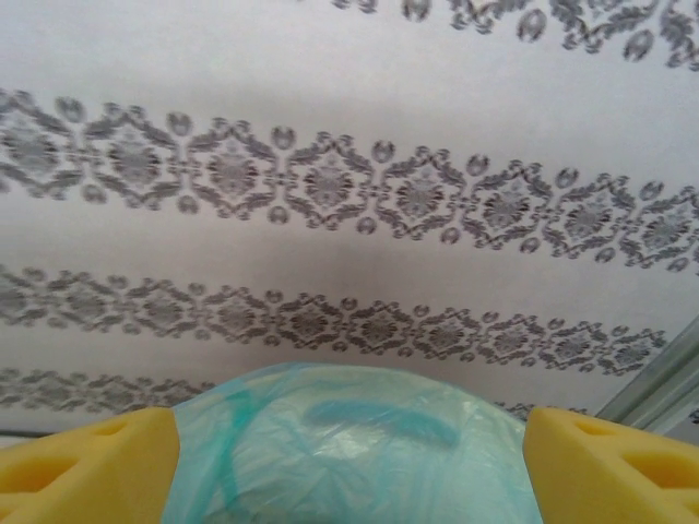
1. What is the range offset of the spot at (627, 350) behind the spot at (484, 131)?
13.9 centimetres
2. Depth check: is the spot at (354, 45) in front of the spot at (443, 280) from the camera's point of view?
Yes
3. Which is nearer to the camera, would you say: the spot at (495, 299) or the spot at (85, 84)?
The spot at (85, 84)
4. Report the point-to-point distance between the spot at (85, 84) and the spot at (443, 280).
26.1 centimetres
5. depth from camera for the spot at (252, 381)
20.2 centimetres
